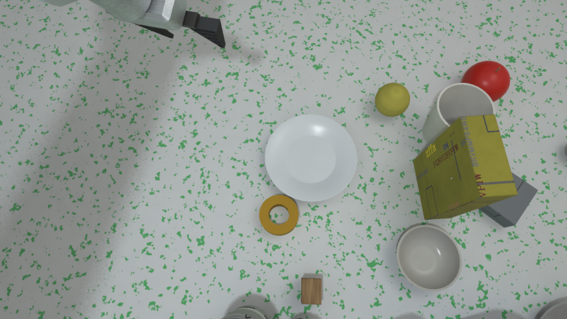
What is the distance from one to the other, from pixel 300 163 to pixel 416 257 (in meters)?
0.231

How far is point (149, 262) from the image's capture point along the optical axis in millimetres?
532

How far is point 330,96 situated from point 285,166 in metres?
0.155

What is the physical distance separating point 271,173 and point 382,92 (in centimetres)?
22.6

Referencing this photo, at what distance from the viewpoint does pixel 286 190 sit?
54.6 centimetres

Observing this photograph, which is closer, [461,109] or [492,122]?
[492,122]

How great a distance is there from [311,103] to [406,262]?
30.4 centimetres

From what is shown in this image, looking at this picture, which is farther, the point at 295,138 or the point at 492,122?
the point at 295,138

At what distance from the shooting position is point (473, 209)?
1.521 ft

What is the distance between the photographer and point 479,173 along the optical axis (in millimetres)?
388

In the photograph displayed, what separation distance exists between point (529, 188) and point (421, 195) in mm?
159

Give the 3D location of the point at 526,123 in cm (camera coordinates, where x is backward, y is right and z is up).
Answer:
(-58.9, 41.8, 6.3)

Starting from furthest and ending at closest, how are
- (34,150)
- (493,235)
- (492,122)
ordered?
(34,150), (493,235), (492,122)

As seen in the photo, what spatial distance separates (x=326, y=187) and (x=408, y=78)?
25.9 centimetres

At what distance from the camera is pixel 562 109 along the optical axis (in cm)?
59.5

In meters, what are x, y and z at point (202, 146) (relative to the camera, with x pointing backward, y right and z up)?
(-0.591, -0.140, 0.022)

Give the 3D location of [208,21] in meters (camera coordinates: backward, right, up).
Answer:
(-0.309, -0.068, 0.124)

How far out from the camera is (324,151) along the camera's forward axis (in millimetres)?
578

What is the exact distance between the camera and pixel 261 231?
542mm

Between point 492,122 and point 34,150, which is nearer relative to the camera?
point 492,122

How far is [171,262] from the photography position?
0.531m

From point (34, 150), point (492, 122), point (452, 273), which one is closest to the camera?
point (492, 122)

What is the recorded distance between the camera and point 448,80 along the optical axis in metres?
0.619
